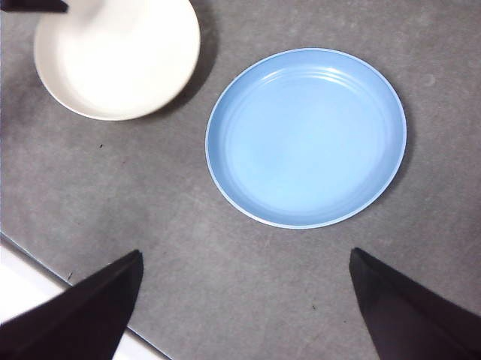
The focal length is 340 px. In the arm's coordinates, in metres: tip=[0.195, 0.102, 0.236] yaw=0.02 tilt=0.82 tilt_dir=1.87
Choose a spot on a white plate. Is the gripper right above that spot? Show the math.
White plate: pixel (117, 52)
Going straight down, the gripper lands at: (311, 299)
Offset right in the picture ≈ -0.230 m
Offset up in the picture ≈ 0.312 m
Picture right, in the arm's axes = (cos(yaw), sin(yaw)) = (cos(0.02), sin(0.02)) = (1.000, 0.020)
Picture up, in the arm's axes = (-sin(yaw), cos(yaw)) = (-0.020, 1.000)
Move = offset right × picture right + offset up × picture up = -0.230 × (1.000, 0.020) + 0.312 × (-0.020, 1.000) = (-0.236, 0.307) m
Target = tip + move = (0.195, 0.102) + (-0.236, 0.307) = (-0.041, 0.409) m
Distance to move = √((-0.236)² + 0.307²) = 0.387 m
Lined up (within 0.02 m)? 0.387 ≥ 0.02, so no
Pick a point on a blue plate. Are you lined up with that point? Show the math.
Blue plate: pixel (306, 136)
Going straight down, the gripper lands at: (311, 299)
Offset right in the picture ≈ 0.007 m
Offset up in the picture ≈ 0.163 m
Picture right, in the arm's axes = (cos(yaw), sin(yaw)) = (cos(0.02), sin(0.02)) = (1.000, 0.020)
Picture up, in the arm's axes = (-sin(yaw), cos(yaw)) = (-0.020, 1.000)
Move = offset right × picture right + offset up × picture up = 0.007 × (1.000, 0.020) + 0.163 × (-0.020, 1.000) = (0.004, 0.163) m
Target = tip + move = (0.195, 0.102) + (0.004, 0.163) = (0.199, 0.265) m
Distance to move = √(0.004² + 0.163²) = 0.163 m
Lined up (within 0.02 m)? 0.163 ≥ 0.02, so no
